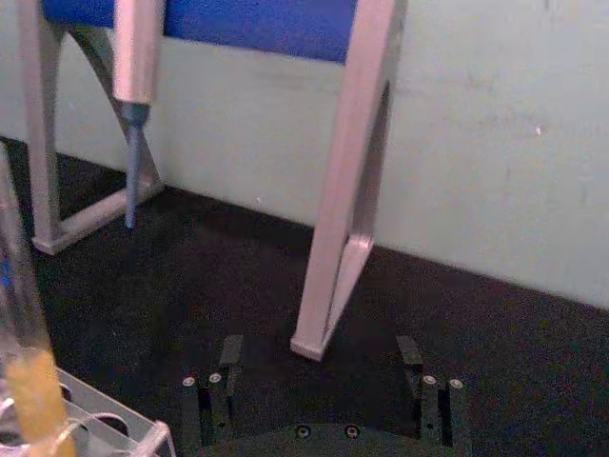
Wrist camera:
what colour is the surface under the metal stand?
it's black.
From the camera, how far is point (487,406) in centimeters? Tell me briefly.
Roughly 26.6 centimeters.
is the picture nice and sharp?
no, it's a bit blurry and grainy.
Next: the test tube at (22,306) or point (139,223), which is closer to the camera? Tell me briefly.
The test tube at (22,306) is closest.
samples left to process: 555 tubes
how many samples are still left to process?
there are 555 tubes left to process.
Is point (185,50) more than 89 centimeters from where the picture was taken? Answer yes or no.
No
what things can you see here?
there's a metal stand with a blue panel, a hanging pipette-like tool with a thin blue tip, a clear tube with something yellowish in it, part of a rack, and the gripper's dark fingers.
